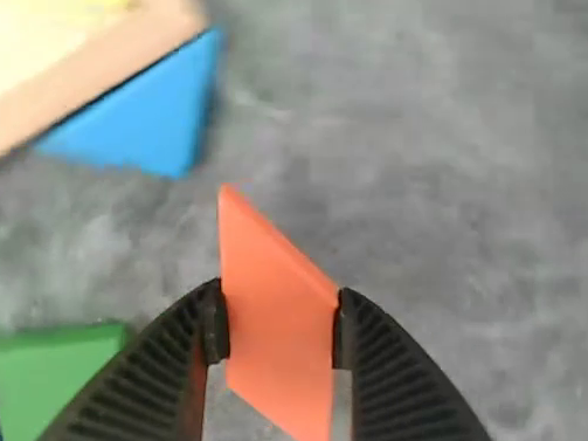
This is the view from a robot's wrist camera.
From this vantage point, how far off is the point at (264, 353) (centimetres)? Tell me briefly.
The point at (264, 353) lies at roughly 13.0 centimeters from the camera.

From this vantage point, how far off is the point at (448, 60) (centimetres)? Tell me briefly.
The point at (448, 60) lies at roughly 12.6 centimeters from the camera.

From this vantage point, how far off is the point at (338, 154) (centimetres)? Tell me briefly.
The point at (338, 154) lies at roughly 13.2 centimeters from the camera.

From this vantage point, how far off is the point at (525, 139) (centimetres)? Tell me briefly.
The point at (525, 139) lies at roughly 13.4 centimeters from the camera.

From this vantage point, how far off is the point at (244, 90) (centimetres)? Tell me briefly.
The point at (244, 90) lies at roughly 12.4 centimeters from the camera.

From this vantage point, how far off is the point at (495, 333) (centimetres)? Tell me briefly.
The point at (495, 333) lies at roughly 15.4 centimeters from the camera.

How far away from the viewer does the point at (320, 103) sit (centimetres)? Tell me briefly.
In camera coordinates, the point at (320, 103) has a depth of 12.7 centimeters.

